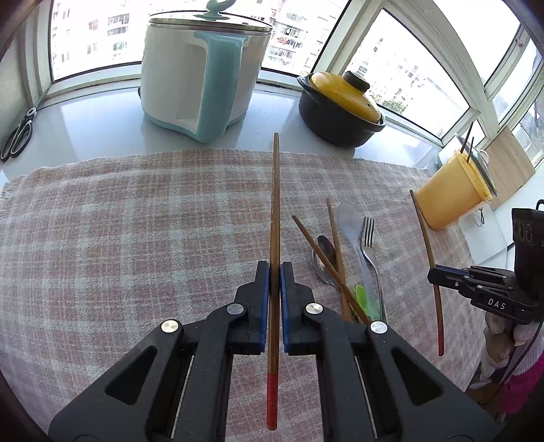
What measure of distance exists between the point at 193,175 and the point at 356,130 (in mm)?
256

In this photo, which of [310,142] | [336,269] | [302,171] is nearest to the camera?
[336,269]

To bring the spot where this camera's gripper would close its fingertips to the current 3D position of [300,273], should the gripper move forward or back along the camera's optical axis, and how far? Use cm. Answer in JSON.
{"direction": "forward", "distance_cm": 6.7}

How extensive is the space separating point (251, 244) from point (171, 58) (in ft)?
0.693

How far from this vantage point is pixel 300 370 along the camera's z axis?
0.146 m

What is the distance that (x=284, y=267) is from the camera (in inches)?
4.37

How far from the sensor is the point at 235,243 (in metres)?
0.191

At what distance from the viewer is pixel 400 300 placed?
0.220 metres

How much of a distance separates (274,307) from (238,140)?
0.225m

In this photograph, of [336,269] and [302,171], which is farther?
[302,171]

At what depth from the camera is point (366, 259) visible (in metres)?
0.234

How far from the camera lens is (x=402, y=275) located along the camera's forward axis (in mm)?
241

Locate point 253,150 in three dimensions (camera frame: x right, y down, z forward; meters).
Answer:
(-0.026, -0.085, 0.268)

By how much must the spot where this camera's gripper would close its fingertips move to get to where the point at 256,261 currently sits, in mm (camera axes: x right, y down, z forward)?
(-15, 8, 59)

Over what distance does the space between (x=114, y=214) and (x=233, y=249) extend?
0.125 m

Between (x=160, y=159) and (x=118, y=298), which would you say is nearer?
(x=118, y=298)

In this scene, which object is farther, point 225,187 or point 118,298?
point 225,187

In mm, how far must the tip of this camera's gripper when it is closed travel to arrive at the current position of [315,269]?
86

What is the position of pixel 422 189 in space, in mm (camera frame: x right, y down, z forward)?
(307, -52, 349)

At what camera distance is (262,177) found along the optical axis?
24.3cm

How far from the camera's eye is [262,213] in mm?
219

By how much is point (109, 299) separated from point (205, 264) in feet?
0.309

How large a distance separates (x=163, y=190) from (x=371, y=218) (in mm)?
268

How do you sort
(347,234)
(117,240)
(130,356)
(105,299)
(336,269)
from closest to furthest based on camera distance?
1. (130,356)
2. (105,299)
3. (117,240)
4. (336,269)
5. (347,234)

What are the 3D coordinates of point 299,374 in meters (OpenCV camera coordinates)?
(0.023, 0.140, 0.143)

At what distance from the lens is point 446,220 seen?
300 millimetres

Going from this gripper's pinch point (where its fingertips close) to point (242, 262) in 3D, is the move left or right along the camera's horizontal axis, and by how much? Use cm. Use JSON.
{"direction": "left", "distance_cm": 2.7}
